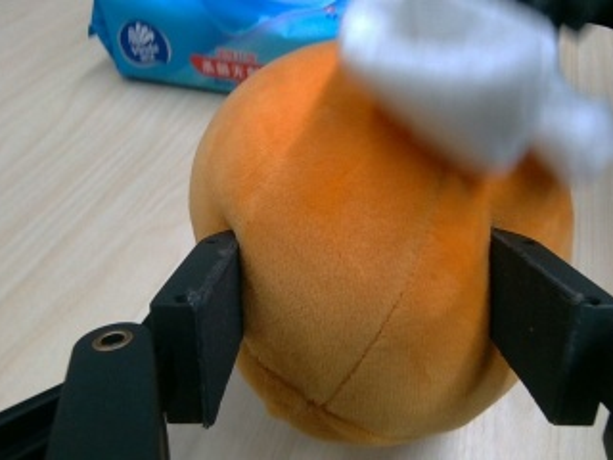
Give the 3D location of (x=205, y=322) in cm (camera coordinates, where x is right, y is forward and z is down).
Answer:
(-1.7, 7.0, 1.5)

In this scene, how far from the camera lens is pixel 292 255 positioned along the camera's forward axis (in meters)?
0.080

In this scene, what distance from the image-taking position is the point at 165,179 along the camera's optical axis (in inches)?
9.23

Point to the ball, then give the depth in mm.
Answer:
(372, 278), 76 mm

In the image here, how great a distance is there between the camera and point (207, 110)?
273 mm

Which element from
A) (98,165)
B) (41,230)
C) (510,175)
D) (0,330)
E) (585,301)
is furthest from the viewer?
(98,165)

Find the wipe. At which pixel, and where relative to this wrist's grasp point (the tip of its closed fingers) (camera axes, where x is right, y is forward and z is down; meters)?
(456, 77), offset (0.004, -0.059, -0.028)

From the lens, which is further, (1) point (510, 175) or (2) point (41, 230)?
(2) point (41, 230)

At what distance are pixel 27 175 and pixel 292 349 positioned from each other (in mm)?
224

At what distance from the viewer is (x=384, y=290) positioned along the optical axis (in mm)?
76

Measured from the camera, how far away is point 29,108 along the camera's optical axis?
0.276 meters

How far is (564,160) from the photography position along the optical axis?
0.077m

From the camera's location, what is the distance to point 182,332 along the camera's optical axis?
68 millimetres

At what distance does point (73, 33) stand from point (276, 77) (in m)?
0.330

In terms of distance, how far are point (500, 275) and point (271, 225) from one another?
0.047 metres

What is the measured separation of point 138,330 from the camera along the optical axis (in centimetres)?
6.7

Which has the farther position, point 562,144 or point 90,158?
point 90,158

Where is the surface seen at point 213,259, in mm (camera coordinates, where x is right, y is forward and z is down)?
(-18, 80, 6)

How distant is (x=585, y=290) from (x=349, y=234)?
40 mm
